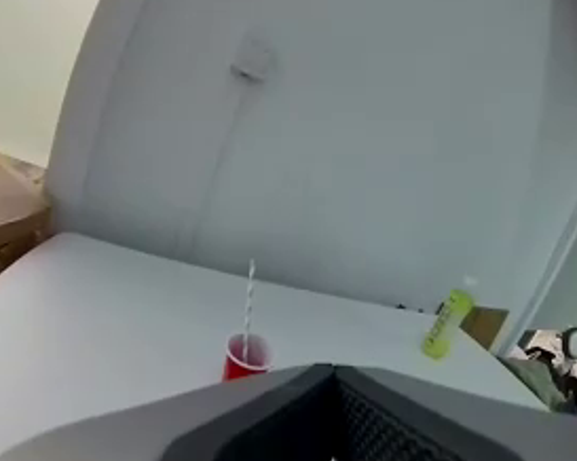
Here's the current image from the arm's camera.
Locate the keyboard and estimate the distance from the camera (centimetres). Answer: The camera can't see the keyboard from here.
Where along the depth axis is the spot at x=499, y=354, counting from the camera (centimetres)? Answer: About 167.0 cm.
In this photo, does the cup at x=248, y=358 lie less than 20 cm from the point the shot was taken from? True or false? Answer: False.
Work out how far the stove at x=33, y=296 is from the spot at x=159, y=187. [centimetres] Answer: This photo doesn't show any stove.
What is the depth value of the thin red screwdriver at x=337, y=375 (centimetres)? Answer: I can't spot any thin red screwdriver.
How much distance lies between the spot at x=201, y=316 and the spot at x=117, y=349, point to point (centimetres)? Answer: About 17.6 cm.
